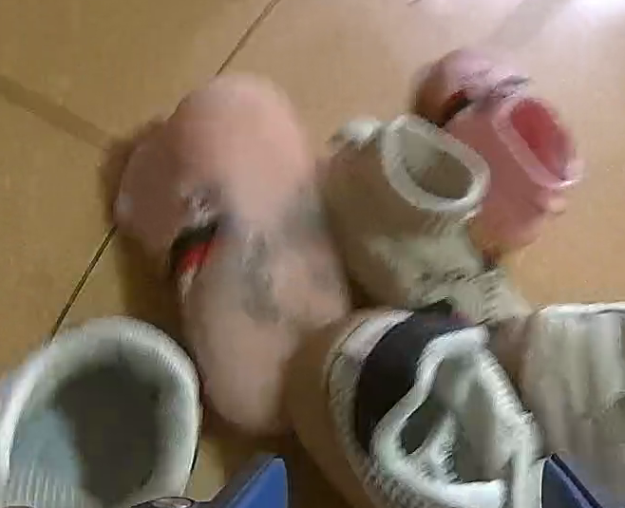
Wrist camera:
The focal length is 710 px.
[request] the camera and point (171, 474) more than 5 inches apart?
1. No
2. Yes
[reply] 2
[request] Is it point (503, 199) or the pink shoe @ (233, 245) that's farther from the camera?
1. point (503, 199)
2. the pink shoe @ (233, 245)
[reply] 1
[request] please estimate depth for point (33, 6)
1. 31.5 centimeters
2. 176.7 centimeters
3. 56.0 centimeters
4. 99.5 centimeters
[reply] 1
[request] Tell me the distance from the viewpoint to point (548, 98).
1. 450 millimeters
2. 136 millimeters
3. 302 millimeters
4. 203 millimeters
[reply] 1
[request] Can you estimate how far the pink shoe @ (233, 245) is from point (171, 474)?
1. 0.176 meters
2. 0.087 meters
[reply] 2
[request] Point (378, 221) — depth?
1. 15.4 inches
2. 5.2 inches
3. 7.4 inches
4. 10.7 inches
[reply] 4
